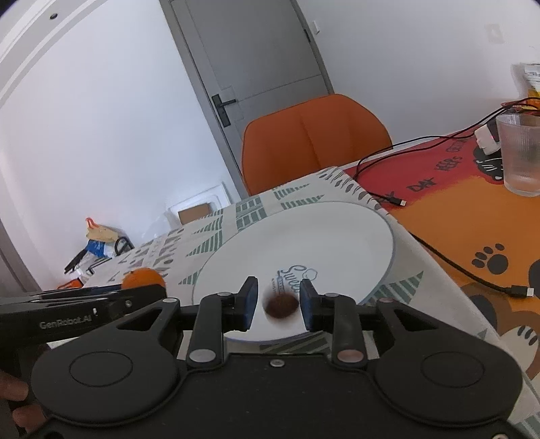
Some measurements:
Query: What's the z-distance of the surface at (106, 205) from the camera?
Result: It's roughly 168.0 cm from the lens.
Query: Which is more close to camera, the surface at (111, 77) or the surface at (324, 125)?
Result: Pretty sure it's the surface at (324, 125).
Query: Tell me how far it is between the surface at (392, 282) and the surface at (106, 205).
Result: I'd say 209.3 cm.
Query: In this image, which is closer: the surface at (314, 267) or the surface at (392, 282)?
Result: Closer: the surface at (392, 282)
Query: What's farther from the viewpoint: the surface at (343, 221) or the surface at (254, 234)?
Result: It would be the surface at (254, 234).
